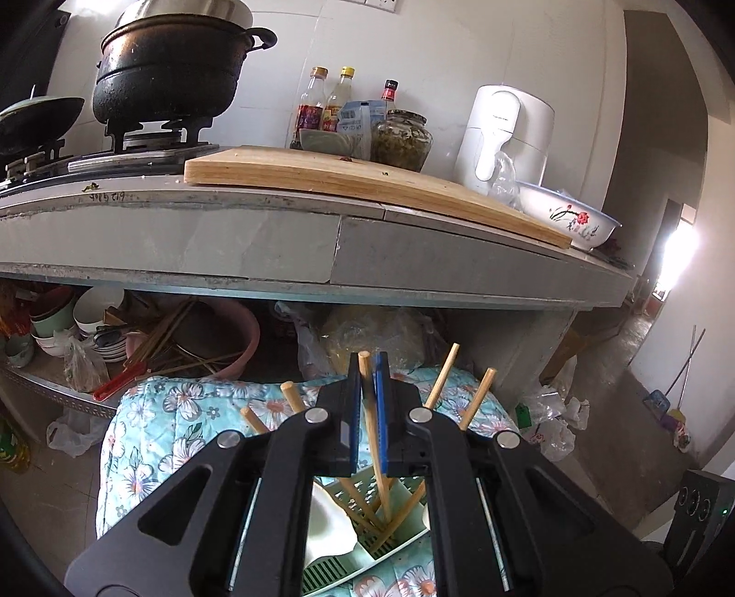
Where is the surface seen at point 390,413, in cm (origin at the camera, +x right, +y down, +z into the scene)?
(0.7, 3.9, 8.3)

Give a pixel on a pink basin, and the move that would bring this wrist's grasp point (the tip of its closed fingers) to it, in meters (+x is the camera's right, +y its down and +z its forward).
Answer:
(220, 340), offset (-0.295, 0.061, 0.370)

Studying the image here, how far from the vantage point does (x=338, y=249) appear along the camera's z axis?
0.722 feet

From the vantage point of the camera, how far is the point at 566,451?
870 millimetres

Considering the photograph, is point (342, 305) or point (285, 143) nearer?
point (342, 305)

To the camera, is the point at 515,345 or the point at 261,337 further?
the point at 261,337

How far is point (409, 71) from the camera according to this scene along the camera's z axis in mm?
612

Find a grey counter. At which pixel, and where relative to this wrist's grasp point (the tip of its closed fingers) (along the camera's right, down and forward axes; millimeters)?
(275, 239), offset (-70, -74, 72)

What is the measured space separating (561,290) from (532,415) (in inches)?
21.26

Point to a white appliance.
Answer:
(505, 133)

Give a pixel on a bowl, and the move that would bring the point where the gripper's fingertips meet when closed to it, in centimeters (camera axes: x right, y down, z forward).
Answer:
(569,221), offset (31.7, -14.7, 22.3)

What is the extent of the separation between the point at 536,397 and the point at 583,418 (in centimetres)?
83.8

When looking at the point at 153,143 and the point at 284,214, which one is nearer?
the point at 284,214

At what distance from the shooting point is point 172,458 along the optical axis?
0.23 m

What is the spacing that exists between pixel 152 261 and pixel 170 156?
0.20 m

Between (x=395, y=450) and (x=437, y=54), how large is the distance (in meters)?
0.93

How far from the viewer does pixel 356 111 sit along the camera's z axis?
547 millimetres

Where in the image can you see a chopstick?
[374,436]

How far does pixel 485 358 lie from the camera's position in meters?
0.57

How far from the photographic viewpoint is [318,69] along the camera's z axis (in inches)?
20.94

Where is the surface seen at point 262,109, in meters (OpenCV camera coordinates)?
(-0.276, -0.474, 0.583)

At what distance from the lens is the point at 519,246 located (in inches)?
10.56

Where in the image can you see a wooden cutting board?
(358, 179)
